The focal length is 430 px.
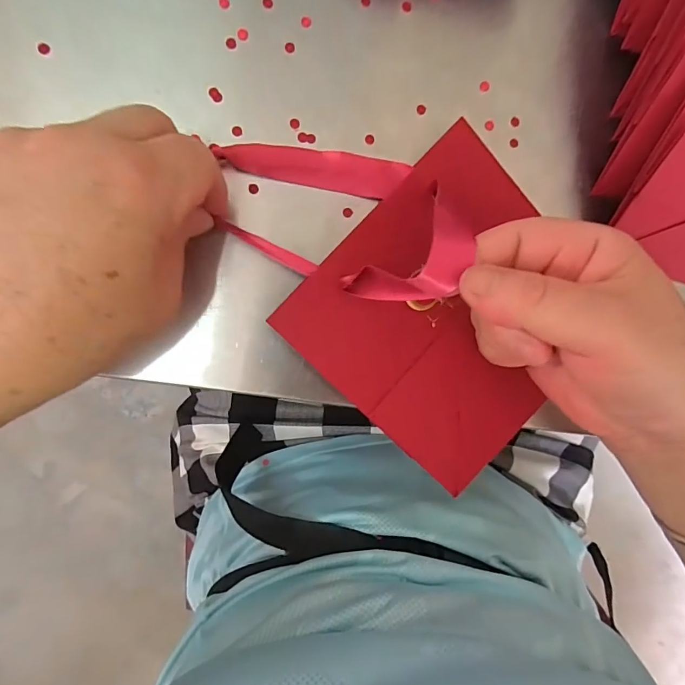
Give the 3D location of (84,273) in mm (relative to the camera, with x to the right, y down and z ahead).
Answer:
(-78, -21, 130)

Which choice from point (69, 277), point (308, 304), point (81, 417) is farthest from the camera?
point (81, 417)

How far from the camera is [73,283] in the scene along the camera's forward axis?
0.129 metres

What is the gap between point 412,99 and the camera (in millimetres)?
220

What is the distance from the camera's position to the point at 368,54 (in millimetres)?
216

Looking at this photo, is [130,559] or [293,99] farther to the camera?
[130,559]

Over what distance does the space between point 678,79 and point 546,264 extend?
117mm

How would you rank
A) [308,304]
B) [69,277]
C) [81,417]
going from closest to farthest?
[69,277]
[308,304]
[81,417]

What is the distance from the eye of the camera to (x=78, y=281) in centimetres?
12.9

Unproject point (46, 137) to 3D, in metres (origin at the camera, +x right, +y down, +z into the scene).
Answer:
(-0.091, -0.063, 0.131)

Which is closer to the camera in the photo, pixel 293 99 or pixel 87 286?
pixel 87 286

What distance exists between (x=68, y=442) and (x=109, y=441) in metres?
0.082

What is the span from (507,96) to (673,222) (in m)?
0.109

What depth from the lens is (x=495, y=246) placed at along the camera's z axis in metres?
0.173

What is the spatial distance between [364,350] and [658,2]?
222 mm

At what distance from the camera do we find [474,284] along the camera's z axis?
16.4 centimetres

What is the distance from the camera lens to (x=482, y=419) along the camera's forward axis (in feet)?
0.742

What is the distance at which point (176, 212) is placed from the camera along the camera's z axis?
147mm

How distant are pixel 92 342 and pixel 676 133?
26.0cm

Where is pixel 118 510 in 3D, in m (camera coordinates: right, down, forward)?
(-0.513, 0.384, 0.978)

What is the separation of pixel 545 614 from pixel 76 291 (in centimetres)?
27.2

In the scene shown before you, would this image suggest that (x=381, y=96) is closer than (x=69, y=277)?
No

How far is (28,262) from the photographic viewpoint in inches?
4.90
